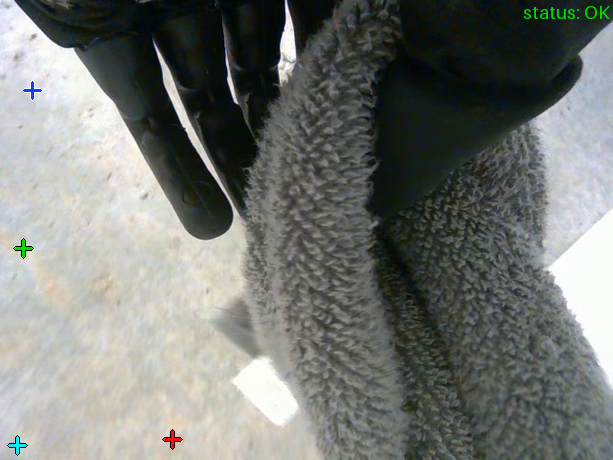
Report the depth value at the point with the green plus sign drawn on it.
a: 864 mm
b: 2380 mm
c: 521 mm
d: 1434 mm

c

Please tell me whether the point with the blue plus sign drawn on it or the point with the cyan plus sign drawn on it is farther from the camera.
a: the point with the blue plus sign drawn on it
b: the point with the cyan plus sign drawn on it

a

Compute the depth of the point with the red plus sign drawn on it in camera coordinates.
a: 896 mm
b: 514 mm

b

